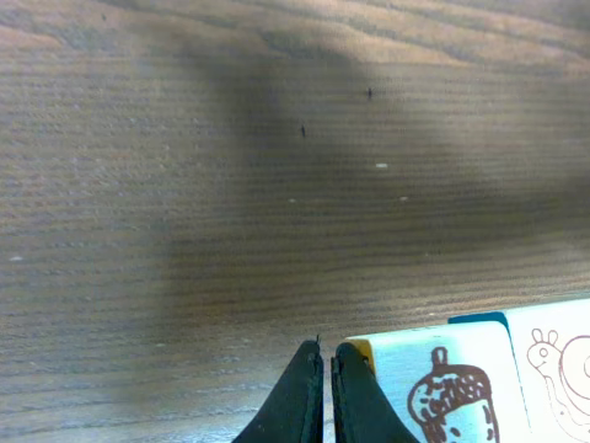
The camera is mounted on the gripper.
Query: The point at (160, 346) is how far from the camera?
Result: Approximately 15.1 cm.
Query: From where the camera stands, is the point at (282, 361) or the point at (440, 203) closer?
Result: The point at (282, 361) is nearer.
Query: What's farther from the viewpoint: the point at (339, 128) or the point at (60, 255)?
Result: My answer is the point at (339, 128).
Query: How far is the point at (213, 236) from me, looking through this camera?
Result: 16.2 cm or so.
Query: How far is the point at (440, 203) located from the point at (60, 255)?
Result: Estimated: 15.7 cm.
